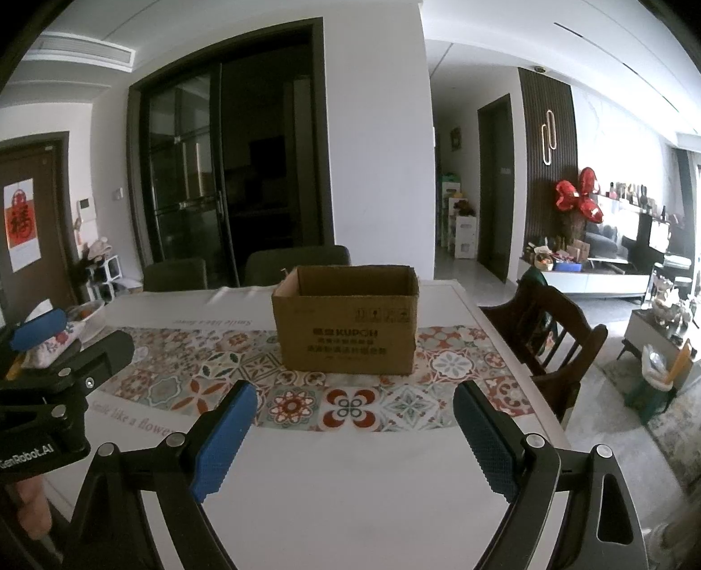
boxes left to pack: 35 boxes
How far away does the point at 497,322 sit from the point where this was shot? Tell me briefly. Depth: 2.4 ft.
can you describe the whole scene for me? it's a home interior with a dining table in the middle, covered by a white cloth with a band of patterned tiles across it. an open cardboard box sits on the table with chairs around it, and dark gripper jaws with blue pads reach in from the bottom. behind it there are dark-framed doors, a hallway, and a living area with shiny red balloons on the right.
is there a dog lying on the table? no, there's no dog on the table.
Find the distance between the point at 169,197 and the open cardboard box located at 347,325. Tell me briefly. Roughly 6.4 ft.
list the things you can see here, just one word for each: box, table, chairs, doors, balloons, gripper, wall, floor
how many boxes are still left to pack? there are 35 boxes left to pack.
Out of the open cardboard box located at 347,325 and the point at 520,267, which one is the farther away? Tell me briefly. The point at 520,267, I'd say.
